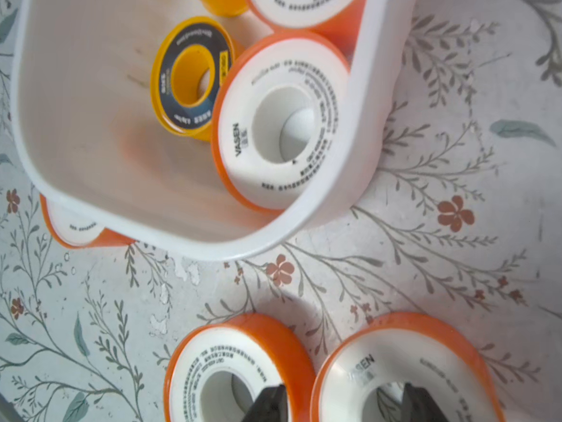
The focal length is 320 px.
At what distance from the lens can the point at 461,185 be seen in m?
0.12

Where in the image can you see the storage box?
(376,107)

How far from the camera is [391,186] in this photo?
0.457ft

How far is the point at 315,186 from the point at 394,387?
10.0 centimetres

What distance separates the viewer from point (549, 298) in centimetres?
10.4

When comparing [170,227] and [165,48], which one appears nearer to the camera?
[170,227]

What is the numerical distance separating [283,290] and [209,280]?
4.9 cm

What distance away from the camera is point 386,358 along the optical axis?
11.1 centimetres

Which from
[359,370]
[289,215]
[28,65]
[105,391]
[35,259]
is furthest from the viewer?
[35,259]

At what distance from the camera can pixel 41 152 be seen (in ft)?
0.53

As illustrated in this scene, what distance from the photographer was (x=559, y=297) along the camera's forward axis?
10.2 cm

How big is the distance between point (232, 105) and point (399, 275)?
10.3cm

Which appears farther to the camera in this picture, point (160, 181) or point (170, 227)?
point (160, 181)

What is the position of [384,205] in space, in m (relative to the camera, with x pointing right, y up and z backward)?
(0.048, 0.002, -0.140)

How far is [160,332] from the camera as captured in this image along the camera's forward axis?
0.21 meters

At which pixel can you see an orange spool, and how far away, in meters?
[358,376], 0.116 meters

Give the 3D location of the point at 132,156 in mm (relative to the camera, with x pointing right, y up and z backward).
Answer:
(-76, 26, -190)

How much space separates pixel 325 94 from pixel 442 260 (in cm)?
8.0

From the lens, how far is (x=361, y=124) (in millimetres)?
80
